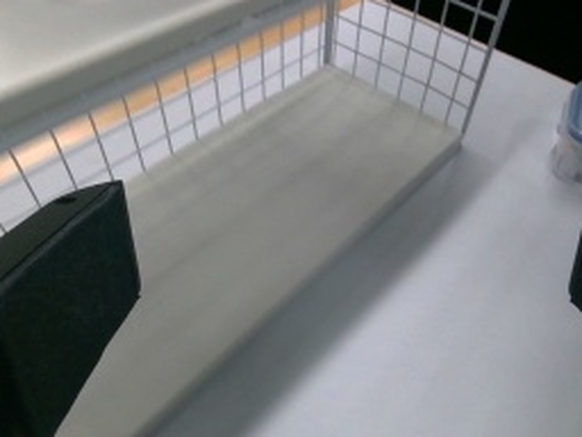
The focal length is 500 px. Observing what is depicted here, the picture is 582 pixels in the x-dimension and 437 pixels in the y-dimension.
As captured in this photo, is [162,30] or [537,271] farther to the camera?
[537,271]

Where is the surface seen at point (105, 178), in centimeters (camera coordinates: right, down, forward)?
(-14.2, -3.1, 38.9)

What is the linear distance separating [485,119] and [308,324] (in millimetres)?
273

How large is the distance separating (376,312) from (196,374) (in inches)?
4.59

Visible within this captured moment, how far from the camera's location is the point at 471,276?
334 millimetres

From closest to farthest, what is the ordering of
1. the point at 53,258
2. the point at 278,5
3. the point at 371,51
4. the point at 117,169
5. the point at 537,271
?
the point at 53,258 < the point at 278,5 < the point at 537,271 < the point at 117,169 < the point at 371,51

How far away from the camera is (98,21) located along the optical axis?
0.478ft

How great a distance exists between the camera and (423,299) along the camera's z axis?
1.054 ft

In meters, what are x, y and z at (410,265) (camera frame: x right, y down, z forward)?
(0.084, 0.032, 0.340)

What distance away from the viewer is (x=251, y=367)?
0.289 metres

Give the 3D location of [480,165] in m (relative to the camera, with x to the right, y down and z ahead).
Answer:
(0.162, -0.045, 0.410)

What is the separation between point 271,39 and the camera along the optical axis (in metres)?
0.531

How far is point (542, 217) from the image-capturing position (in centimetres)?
37.1

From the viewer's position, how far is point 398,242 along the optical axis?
1.158 ft

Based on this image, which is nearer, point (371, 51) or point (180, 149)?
point (180, 149)

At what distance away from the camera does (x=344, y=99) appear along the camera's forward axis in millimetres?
444

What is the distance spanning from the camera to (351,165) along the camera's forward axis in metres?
0.386

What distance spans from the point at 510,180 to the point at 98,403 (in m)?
0.338

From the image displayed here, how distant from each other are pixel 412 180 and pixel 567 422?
191 millimetres

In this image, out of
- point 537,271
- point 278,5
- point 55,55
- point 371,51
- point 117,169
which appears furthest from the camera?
point 371,51

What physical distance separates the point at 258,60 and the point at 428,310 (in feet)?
1.022

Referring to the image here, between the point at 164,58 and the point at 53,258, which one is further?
the point at 164,58

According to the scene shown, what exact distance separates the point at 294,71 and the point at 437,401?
0.330 meters
